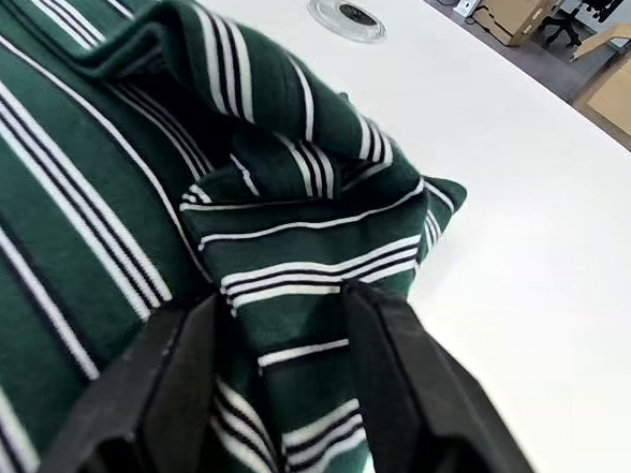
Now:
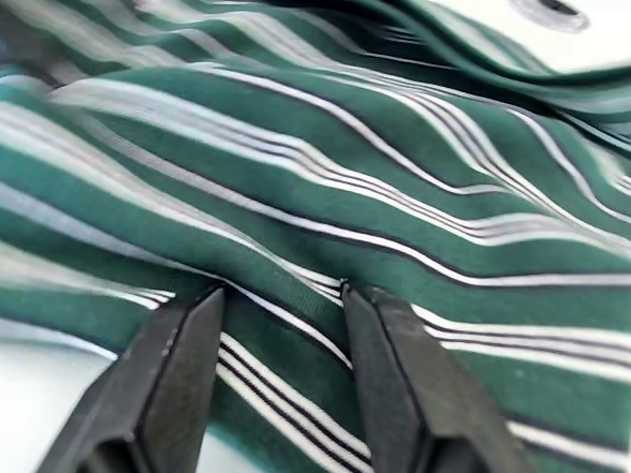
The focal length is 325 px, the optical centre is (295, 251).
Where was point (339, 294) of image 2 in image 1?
moved
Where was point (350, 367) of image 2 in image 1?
moved
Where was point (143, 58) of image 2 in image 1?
out of view
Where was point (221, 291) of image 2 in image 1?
on the gripper
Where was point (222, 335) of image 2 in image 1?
moved
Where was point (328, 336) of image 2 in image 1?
moved
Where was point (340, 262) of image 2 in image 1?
moved
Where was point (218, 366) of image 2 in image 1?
moved
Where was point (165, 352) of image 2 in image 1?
on the gripper
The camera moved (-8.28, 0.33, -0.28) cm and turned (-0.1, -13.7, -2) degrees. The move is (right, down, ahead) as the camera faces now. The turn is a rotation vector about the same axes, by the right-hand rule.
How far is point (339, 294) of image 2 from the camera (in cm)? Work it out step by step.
Same point in image 1: it moved, so can't triangulate
Depth: about 9.8 cm
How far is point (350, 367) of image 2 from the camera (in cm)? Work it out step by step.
Same point in image 1: it moved, so can't triangulate
Depth: about 9.0 cm
